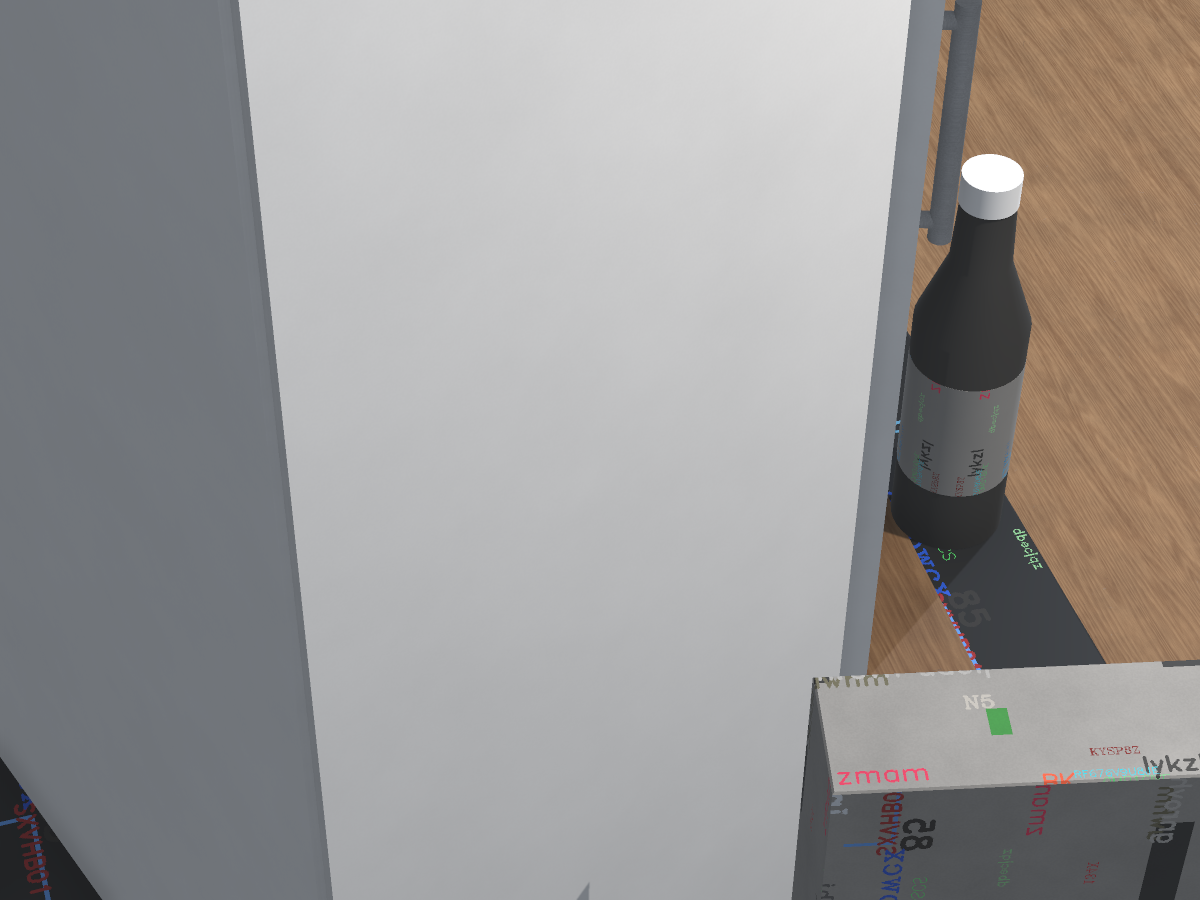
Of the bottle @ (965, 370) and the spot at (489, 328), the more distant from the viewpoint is the bottle @ (965, 370).
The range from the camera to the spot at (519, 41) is 0.738 m.
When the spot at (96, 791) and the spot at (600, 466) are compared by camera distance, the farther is the spot at (96, 791).
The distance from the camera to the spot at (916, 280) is 2.514 m.
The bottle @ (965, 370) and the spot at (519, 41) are 0.623 m apart.
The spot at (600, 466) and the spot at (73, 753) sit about 0.391 m from each other.
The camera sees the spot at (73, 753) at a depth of 1.163 m.
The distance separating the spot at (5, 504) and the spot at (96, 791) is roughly 0.151 m.
